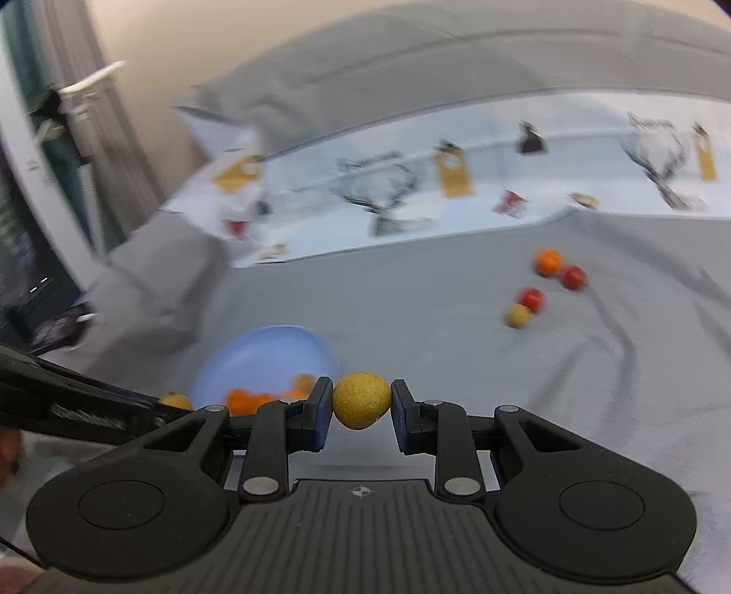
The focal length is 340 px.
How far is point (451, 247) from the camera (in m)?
0.531
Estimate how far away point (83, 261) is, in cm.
90.5
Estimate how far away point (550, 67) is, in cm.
44.9
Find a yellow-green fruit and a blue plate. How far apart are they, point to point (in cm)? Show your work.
Yellow-green fruit: pixel (361, 396), depth: about 12.6 cm
Blue plate: pixel (260, 362), depth: about 43.9 cm
Offset across the image: about 14.3 cm
Depth offset = 43.9 - 12.6 = 31.3 cm
Straight-line distance = sqrt(offset across the image^2 + depth offset^2) = sqrt(14.3^2 + 31.3^2) = 34.4 cm
